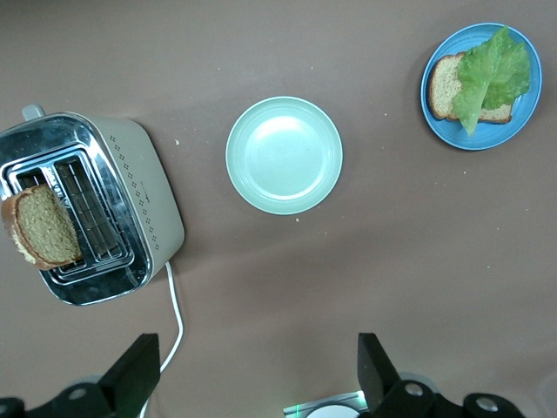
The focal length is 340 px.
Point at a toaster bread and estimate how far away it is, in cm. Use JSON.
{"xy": [37, 222], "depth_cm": 41.1}
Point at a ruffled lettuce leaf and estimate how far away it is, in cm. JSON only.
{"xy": [493, 69], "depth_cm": 52.0}
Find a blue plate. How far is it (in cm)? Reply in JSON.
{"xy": [488, 135], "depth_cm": 57.6}
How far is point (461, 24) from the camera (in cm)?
55.2
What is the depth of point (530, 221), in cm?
62.1
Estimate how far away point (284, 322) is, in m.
0.666
